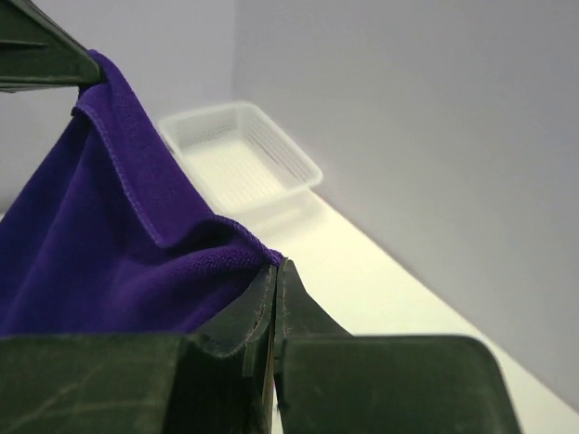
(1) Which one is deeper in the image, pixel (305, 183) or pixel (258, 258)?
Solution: The more distant is pixel (305, 183).
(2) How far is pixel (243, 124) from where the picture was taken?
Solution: Maybe 100.9 centimeters.
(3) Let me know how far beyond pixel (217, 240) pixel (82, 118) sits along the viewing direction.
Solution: About 7.5 centimeters further away.
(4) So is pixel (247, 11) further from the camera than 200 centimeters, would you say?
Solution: Nope.
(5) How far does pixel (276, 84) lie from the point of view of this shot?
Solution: Approximately 85.1 centimeters.
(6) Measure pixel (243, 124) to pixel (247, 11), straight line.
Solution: I'd say 28.3 centimeters.
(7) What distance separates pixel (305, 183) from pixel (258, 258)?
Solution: Estimated: 66.7 centimeters.
